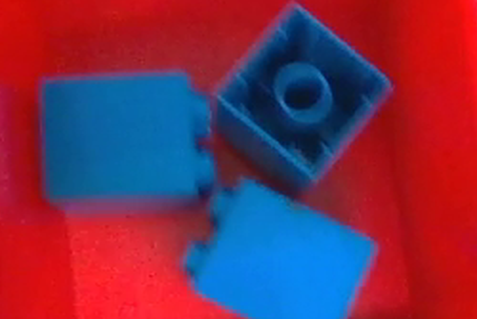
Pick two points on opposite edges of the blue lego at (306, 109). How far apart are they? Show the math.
Real size ≈ 3.3 cm
Endpoints: (246, 60), (348, 143)
Size in pixels = √((348 - 246)² + (143 - 60)²) = 132 px
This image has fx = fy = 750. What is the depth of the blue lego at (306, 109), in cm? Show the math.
Distance = focal length · real size / size in pixels = 750 · 3.3 / 132 = 18.8 cm
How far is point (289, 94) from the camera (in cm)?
19.5
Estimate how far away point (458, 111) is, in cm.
16.5
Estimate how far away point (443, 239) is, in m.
0.182
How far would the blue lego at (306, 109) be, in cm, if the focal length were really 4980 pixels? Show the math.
Distance = focal length · real size / size in pixels = 4980 · 3.3 / 132 = 124.5 cm
